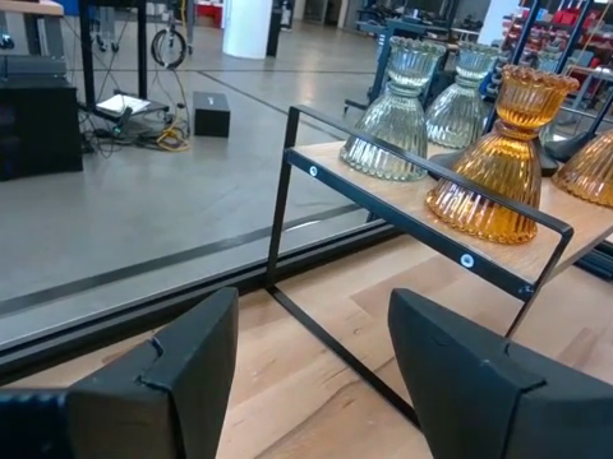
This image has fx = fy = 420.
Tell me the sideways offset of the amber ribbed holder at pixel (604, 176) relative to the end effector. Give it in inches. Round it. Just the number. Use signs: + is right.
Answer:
10
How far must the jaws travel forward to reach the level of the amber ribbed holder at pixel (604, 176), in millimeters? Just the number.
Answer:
228
